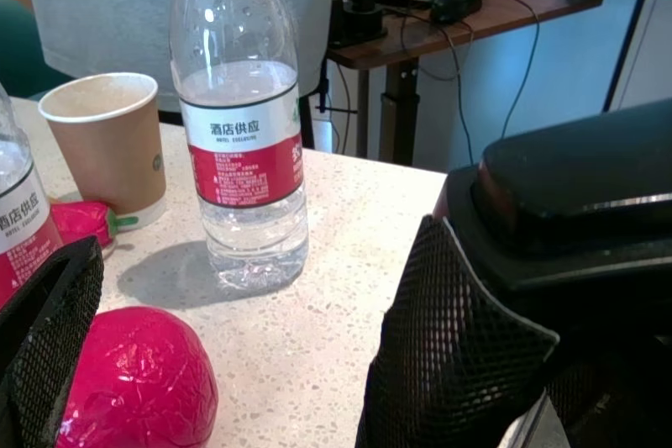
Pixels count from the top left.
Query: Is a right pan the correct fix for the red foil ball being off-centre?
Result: No.
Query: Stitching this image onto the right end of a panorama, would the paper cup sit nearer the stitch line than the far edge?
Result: Yes.
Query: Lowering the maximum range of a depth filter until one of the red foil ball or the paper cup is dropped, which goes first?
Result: The paper cup.
